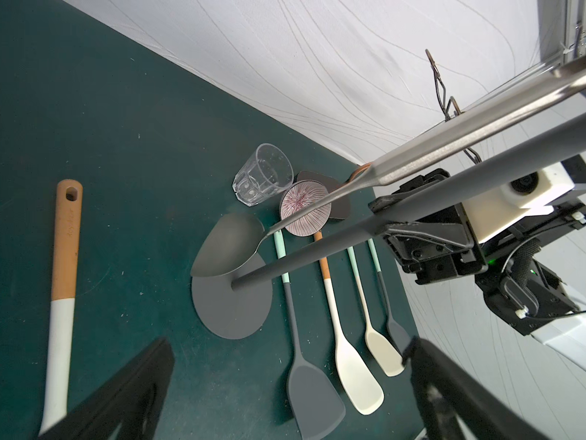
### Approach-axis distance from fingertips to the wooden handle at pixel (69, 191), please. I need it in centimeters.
about 19.5 cm

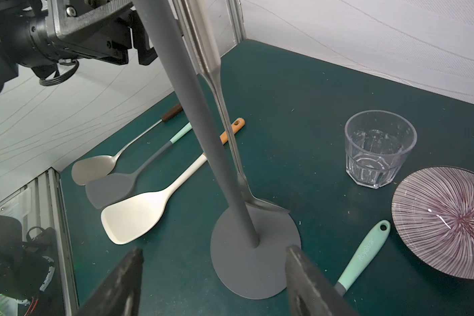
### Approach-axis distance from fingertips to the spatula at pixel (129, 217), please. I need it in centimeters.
about 25.4 cm

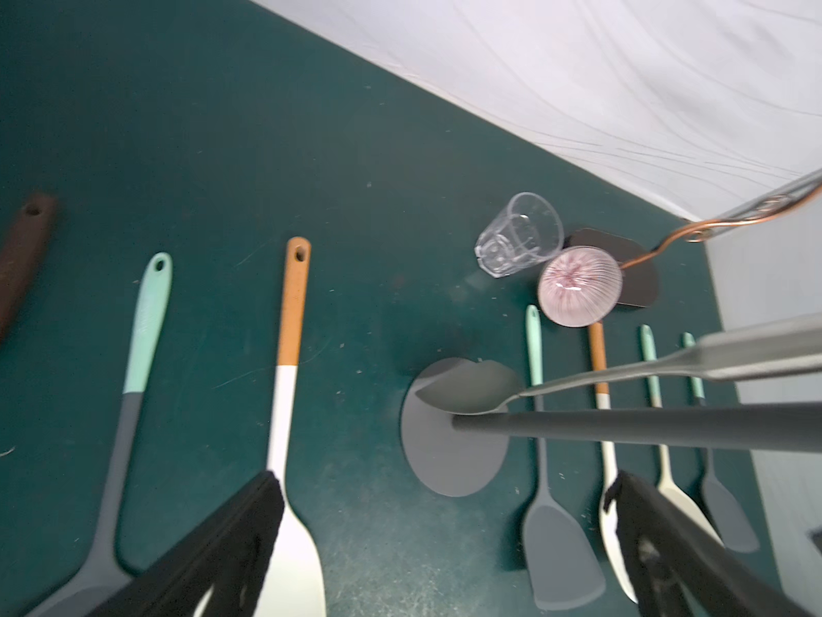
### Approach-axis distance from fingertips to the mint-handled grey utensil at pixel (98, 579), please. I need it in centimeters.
about 6.9 cm

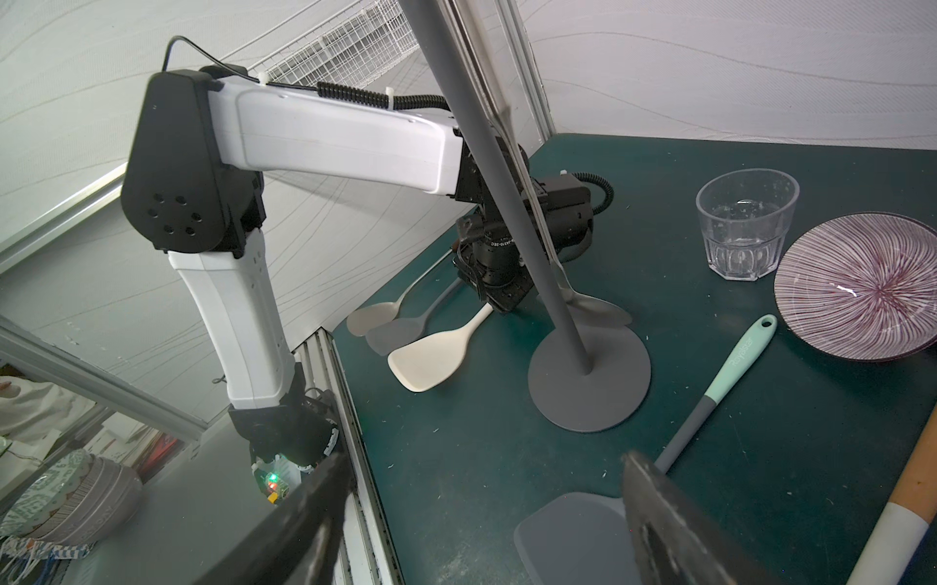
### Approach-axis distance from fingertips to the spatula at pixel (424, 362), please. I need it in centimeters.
about 32.7 cm

